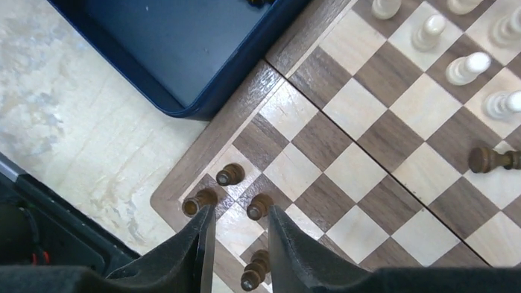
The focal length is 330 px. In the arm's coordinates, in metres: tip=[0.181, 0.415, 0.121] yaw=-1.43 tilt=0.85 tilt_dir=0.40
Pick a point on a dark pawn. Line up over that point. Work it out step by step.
Dark pawn: at (487, 159)
Going straight down, the gripper lands at: (276, 191)
Gap right in the image ≈ 0.124 m
Gap up in the image ≈ 0.023 m
Image right, in the arm's axes = (cos(yaw), sin(yaw)) = (cos(-1.43), sin(-1.43)) = (0.140, -0.990)
Image up, in the arm's axes = (-sin(yaw), cos(yaw)) = (0.990, 0.140)
Move = gap right × image right + gap up × image up = 0.124 × (0.140, -0.990) + 0.023 × (0.990, 0.140) = (0.040, -0.120) m
New position = tip + move = (0.181, 0.415) + (0.040, -0.120) = (0.221, 0.295) m
Distance to move = √(0.040² + (-0.120)²) = 0.126 m
Lined up before the move (within 0.02 m)? 0.126 ≥ 0.02, so no
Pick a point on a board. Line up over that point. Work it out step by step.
Board: at (351, 143)
Going straight down, the gripper lands at: (276, 191)
Gap right in the image ≈ 0.050 m
Gap up in the image ≈ 0.033 m
Image right, in the arm's axes = (cos(yaw), sin(yaw)) = (cos(-1.43), sin(-1.43)) = (0.140, -0.990)
Image up, in the arm's axes = (-sin(yaw), cos(yaw)) = (0.990, 0.140)
Move = gap right × image right + gap up × image up = 0.050 × (0.140, -0.990) + 0.033 × (0.990, 0.140) = (0.040, -0.045) m
New position = tip + move = (0.181, 0.415) + (0.040, -0.045) = (0.221, 0.370) m
Distance to move = √(0.040² + (-0.045)²) = 0.060 m
Lined up before the move (within 0.02 m)? 0.060 ≥ 0.02, so no
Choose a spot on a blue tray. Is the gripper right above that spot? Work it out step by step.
Blue tray: at (184, 43)
Going straight down, the gripper lands at: (276, 191)
Gap right in the image ≈ -0.079 m
Gap up in the image ≈ 0.114 m
Image right, in the arm's axes = (cos(yaw), sin(yaw)) = (cos(-1.43), sin(-1.43)) = (0.140, -0.990)
Image up, in the arm's axes = (-sin(yaw), cos(yaw)) = (0.990, 0.140)
Move = gap right × image right + gap up × image up = -0.079 × (0.140, -0.990) + 0.114 × (0.990, 0.140) = (0.102, 0.094) m
New position = tip + move = (0.181, 0.415) + (0.102, 0.094) = (0.283, 0.509) m
Distance to move = √(0.102² + 0.094²) = 0.139 m
Lined up (within 0.02 m)? 0.139 ≥ 0.02, so no
